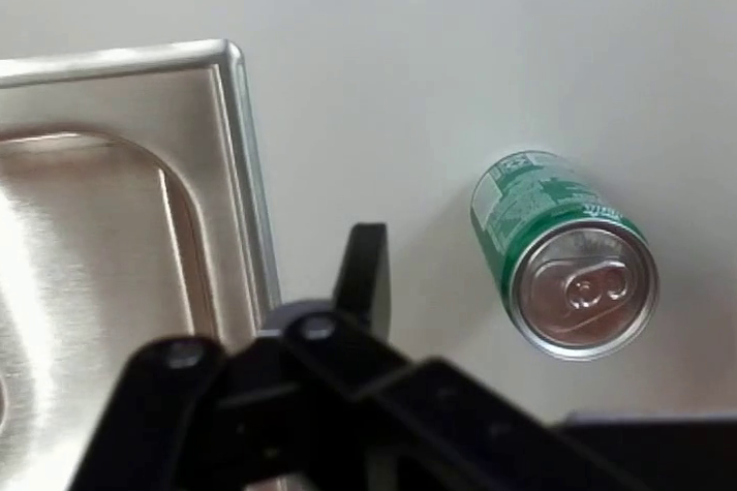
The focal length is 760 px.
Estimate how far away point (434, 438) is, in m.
0.086
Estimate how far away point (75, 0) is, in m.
0.326
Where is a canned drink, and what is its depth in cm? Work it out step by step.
Position in the image: (573, 268)
Opposite edges: (495, 279), (633, 224)
Apparent span = √((633 - 495)² + (279 - 224)²) = 149 px
Physical span ≈ 5.3 cm
Depth = focal length · physical span / apparent span = 760 · 5.3 / 149 = 27.0 cm
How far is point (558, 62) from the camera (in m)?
0.353
